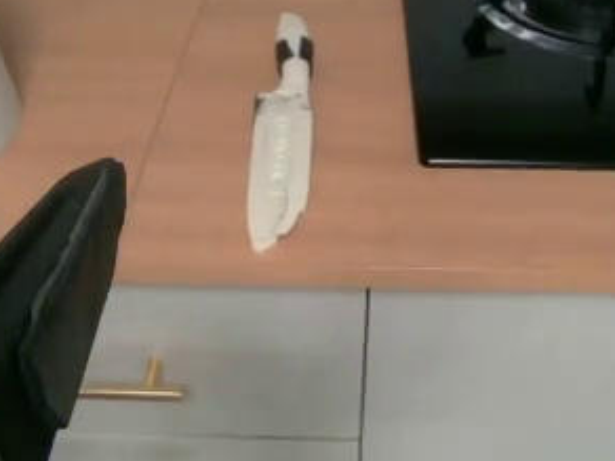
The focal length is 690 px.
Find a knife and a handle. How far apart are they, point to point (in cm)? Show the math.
Knife: pixel (283, 116), depth: about 49.2 cm
Handle: pixel (156, 392), depth: about 49.4 cm
Difference in the image plane: about 21.9 cm
Depth difference = 49.4 - 49.2 = 0.2 cm
Straight-line distance = sqrt(difference in the image plane^2 + depth difference^2) = sqrt(21.9^2 + 0.2^2) = 21.9 cm
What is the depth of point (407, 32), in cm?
60.2
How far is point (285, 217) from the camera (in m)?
0.43
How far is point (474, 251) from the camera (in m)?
0.42
